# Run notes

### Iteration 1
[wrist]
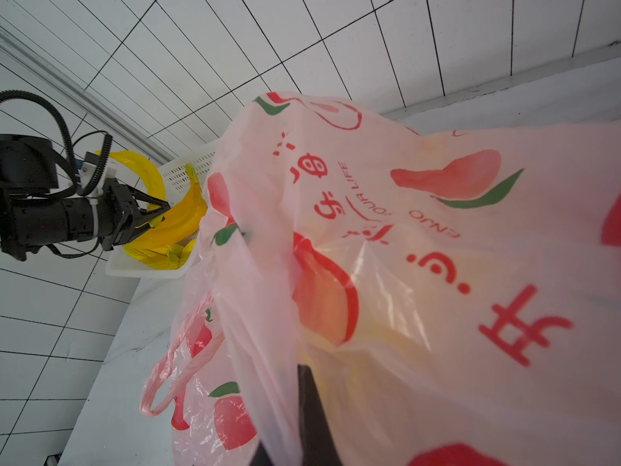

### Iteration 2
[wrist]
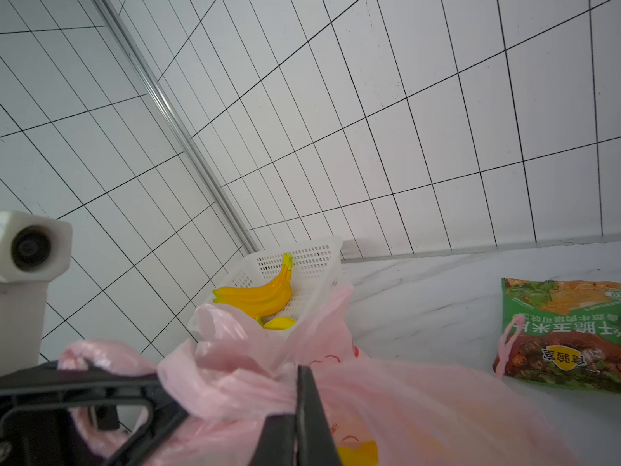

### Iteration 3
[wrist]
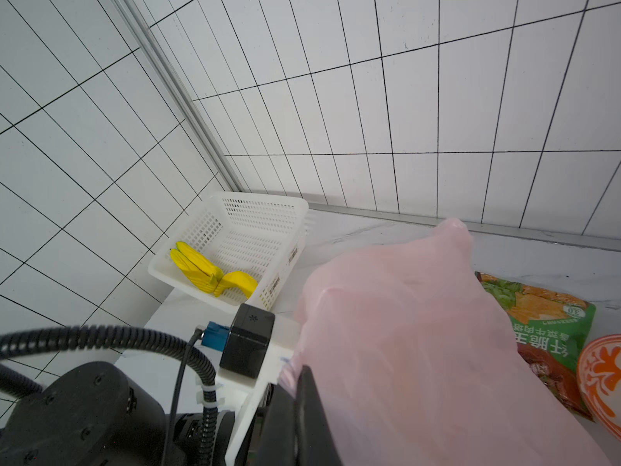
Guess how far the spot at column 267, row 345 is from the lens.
16.1 centimetres
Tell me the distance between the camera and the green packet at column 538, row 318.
35.9 centimetres
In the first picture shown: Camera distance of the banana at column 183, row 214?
57.0 centimetres
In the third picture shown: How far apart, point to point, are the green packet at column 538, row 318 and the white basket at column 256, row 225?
57.7 centimetres
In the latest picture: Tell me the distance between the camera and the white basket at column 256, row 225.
70.3 centimetres
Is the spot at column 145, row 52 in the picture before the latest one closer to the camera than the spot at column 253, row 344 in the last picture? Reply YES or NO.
NO
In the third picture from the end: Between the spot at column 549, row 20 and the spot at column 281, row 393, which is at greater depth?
The spot at column 549, row 20
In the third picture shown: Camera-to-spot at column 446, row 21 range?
34.8 centimetres
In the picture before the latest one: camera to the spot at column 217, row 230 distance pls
84.1 centimetres
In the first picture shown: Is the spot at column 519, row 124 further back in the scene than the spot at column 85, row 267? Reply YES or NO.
NO
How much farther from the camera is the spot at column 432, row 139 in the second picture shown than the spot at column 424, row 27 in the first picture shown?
14.5 centimetres
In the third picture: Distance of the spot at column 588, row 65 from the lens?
31.9 centimetres
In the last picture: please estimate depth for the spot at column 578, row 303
36.2 centimetres
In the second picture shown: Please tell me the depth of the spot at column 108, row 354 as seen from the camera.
10.6 centimetres
